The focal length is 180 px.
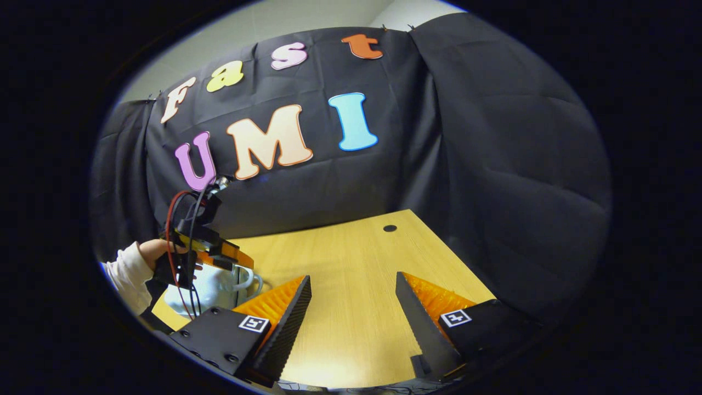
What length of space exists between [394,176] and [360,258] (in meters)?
0.45

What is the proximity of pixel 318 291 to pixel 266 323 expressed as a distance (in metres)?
0.40

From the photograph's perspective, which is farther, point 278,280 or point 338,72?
point 338,72

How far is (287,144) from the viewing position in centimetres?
67.7

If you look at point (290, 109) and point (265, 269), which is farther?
point (290, 109)

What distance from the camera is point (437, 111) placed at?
69.5cm

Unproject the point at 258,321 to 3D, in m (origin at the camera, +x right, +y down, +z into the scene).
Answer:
(-0.050, 0.072, 0.062)

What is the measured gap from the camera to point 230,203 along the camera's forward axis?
695 millimetres

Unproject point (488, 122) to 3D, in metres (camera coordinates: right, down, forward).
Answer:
(0.550, -0.369, 0.467)

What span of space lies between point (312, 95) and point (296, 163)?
1.244 feet

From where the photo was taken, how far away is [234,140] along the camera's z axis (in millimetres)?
624

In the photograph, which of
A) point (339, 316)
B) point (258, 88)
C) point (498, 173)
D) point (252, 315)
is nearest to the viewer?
point (252, 315)

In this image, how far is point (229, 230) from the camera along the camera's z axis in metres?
0.75

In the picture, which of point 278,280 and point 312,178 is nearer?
point 278,280

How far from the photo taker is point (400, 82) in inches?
25.45

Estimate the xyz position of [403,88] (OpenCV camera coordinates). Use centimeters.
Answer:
(25.4, -63.7, 65.5)

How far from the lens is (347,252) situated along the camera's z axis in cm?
58.4

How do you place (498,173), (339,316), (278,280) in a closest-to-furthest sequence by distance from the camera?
1. (339,316)
2. (278,280)
3. (498,173)

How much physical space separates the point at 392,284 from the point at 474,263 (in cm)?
70.2

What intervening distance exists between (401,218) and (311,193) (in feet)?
1.38

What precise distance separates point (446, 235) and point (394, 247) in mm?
556

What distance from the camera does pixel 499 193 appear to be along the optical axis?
21.12 inches

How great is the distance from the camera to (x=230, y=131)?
61.0 cm
